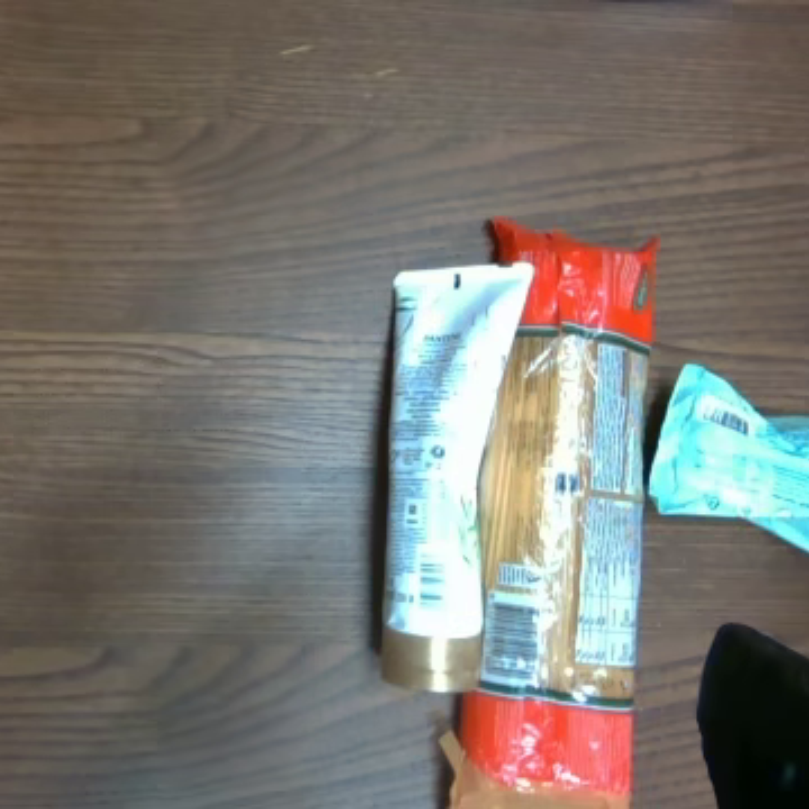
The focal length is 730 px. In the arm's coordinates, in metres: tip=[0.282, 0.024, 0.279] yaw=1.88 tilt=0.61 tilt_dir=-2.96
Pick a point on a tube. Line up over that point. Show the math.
Tube: at (459, 304)
Going straight down, the gripper lands at: (252, 555)
Error right in the image ≈ 0.102 m
Error up in the image ≈ 0.127 m
Image right, in the arm's axes = (cos(yaw), sin(yaw)) = (cos(1.88), sin(1.88)) = (-0.304, 0.953)
Image up, in the arm's axes = (-sin(yaw), cos(yaw)) = (-0.953, -0.304)
Move = error right × image right + error up × image up = 0.102 × (-0.304, 0.953) + 0.127 × (-0.953, -0.304) = (-0.152, 0.059) m
New position = tip + move = (0.282, 0.024) + (-0.152, 0.059) = (0.130, 0.083) m
Length of the move = √((-0.152)² + 0.059²) = 0.163 m
Lined up to begin with (within 0.02 m)? 0.163 ≥ 0.02, so no
